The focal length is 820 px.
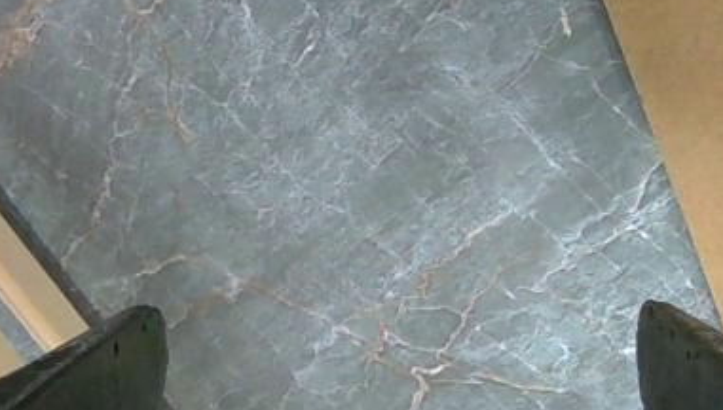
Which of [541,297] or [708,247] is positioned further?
[541,297]

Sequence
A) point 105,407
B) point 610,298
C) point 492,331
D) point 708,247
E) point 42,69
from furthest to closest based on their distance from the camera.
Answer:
point 42,69 > point 492,331 > point 610,298 > point 708,247 > point 105,407

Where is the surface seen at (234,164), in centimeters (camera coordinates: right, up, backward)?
(-3.7, 1.2, -24.4)

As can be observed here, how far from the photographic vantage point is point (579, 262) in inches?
8.38

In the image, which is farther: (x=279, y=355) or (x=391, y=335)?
(x=279, y=355)

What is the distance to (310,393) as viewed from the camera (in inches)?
10.95

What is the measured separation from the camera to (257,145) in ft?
0.78

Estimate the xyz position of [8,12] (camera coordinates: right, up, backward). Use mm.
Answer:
(-106, 58, -252)

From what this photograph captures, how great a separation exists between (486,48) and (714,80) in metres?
0.05

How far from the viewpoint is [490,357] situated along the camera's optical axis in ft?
0.79

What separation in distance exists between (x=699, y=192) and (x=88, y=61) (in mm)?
176

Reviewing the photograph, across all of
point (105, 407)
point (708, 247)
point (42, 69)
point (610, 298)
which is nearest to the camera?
point (105, 407)

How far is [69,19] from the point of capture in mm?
244

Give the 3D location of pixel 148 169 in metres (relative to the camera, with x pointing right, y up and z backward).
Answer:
(-0.066, 0.011, -0.259)

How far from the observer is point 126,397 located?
0.13m

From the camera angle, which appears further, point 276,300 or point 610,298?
point 276,300

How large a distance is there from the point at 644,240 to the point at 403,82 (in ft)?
0.24

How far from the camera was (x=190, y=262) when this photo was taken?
0.889 ft

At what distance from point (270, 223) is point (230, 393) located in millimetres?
79

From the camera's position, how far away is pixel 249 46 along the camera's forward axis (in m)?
0.22

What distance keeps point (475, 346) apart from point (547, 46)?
0.307ft

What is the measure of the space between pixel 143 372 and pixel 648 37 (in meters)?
0.12

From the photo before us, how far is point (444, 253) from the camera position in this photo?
229 millimetres
